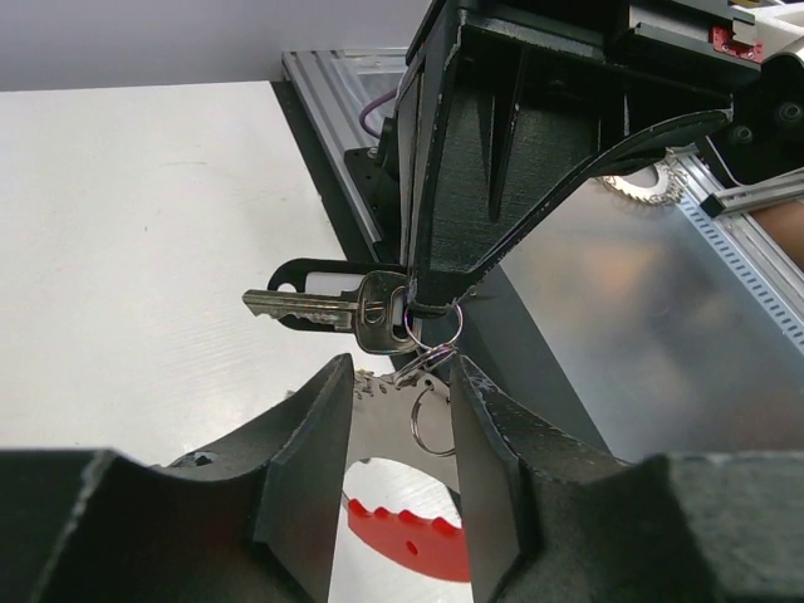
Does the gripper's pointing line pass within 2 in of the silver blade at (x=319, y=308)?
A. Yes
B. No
A. Yes
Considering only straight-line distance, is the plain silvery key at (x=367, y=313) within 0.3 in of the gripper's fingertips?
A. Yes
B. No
B. No
